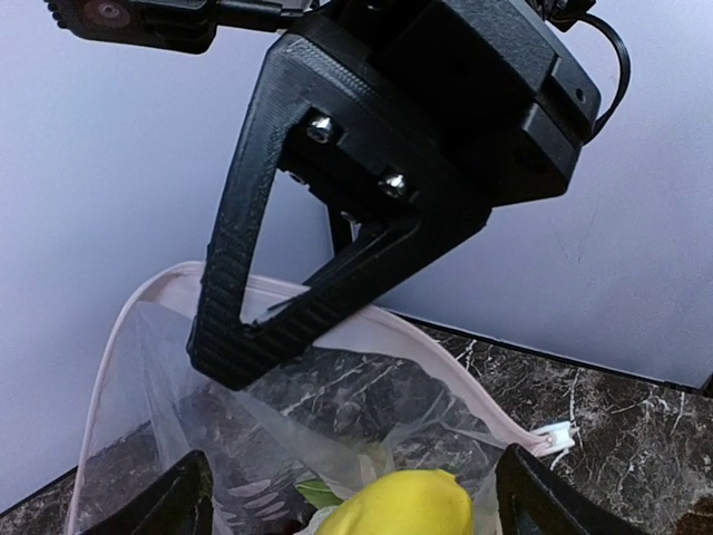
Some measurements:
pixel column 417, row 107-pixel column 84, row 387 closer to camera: Pixel column 417, row 107
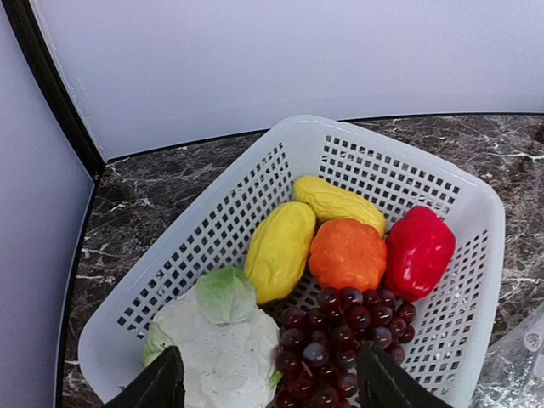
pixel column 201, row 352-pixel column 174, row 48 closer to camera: Pixel column 201, row 352
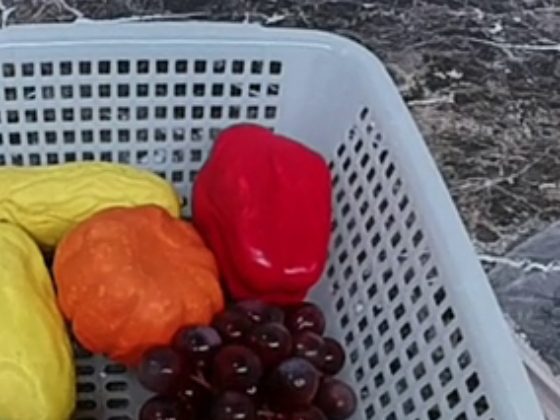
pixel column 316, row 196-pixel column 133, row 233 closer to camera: Pixel column 133, row 233
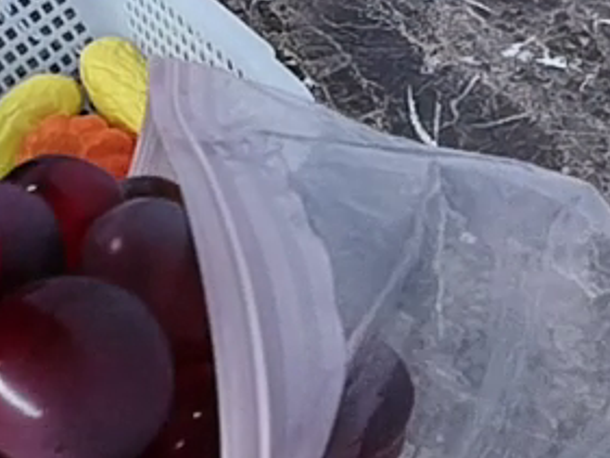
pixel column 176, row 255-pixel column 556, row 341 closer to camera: Pixel column 176, row 255
